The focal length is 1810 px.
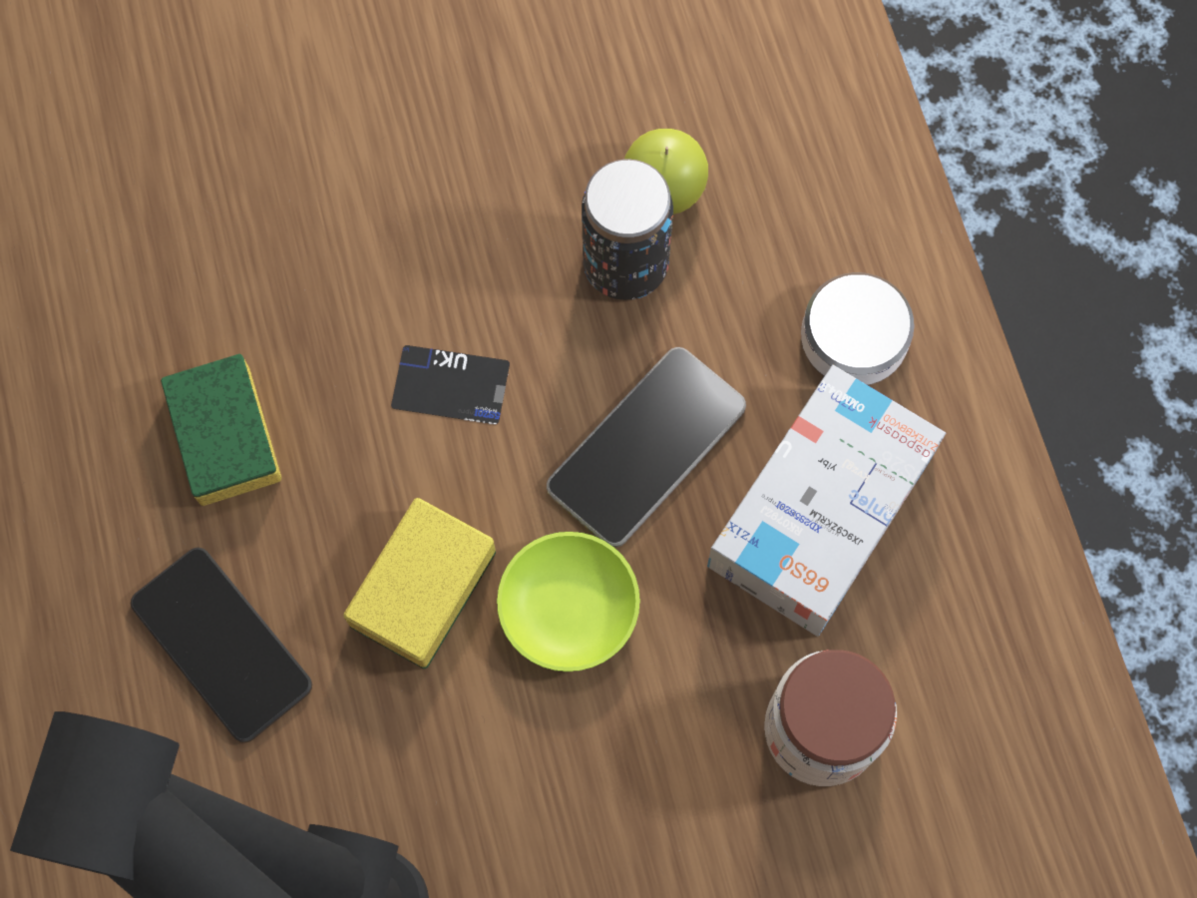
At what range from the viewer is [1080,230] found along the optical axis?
7.520 feet

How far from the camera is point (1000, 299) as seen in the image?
2.26 meters

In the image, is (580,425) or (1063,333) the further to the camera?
(1063,333)

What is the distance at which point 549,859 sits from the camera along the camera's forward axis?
131.2cm

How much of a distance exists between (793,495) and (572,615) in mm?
189

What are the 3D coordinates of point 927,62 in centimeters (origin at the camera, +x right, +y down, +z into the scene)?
(43.0, -50.6, 236.6)

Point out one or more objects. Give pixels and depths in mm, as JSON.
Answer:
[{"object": "sponge", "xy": [420, 583], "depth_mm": 1338}]

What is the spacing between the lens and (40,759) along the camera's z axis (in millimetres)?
806

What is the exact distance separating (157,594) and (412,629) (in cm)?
20.1

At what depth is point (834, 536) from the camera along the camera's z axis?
1.33 meters

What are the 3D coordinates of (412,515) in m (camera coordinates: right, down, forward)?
(-0.139, 0.050, 1.354)

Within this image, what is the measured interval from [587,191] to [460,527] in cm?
26.7

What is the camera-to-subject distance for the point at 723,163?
1481 millimetres

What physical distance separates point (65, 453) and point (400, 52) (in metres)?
0.43

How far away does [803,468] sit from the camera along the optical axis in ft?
4.40

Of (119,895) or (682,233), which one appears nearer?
(119,895)

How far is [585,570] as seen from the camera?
54.04 inches

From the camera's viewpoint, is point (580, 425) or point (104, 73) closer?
point (580, 425)
